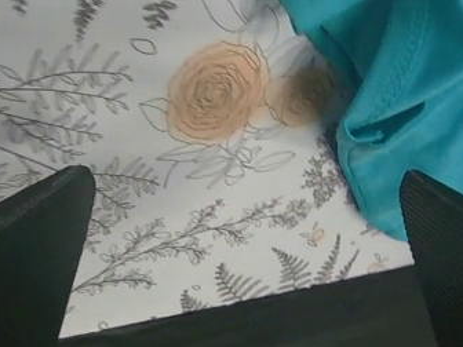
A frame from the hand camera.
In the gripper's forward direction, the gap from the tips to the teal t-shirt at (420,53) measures 49mm.
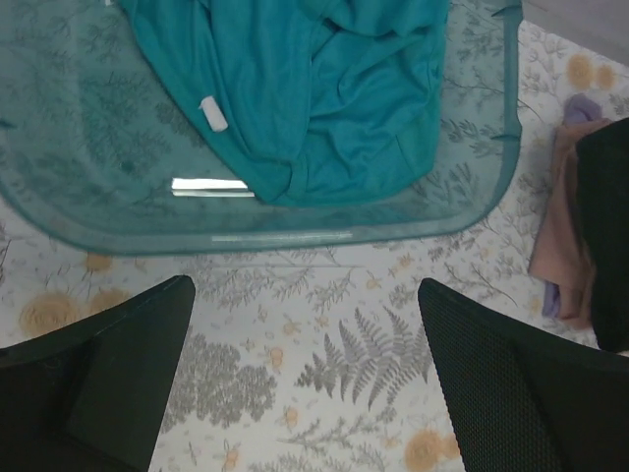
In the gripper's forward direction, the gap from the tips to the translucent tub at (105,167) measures 146mm.
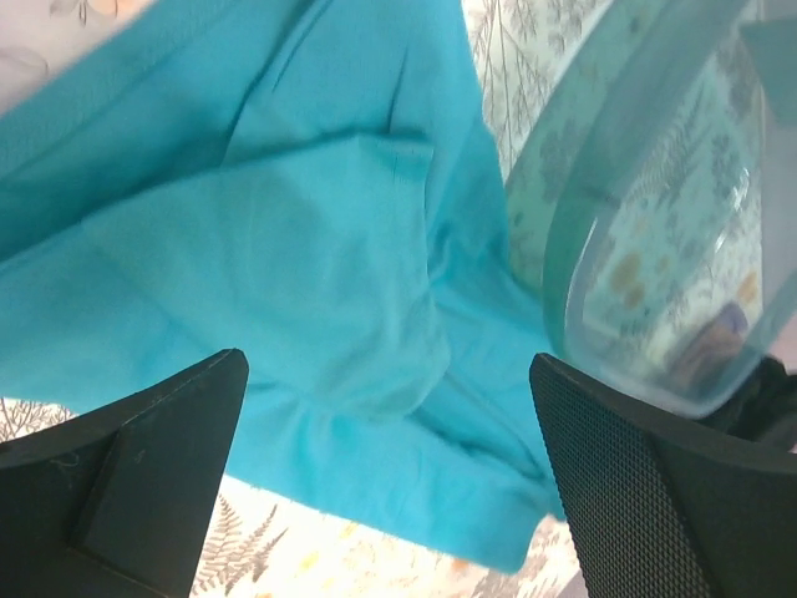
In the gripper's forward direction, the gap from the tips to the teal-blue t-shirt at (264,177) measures 79mm.
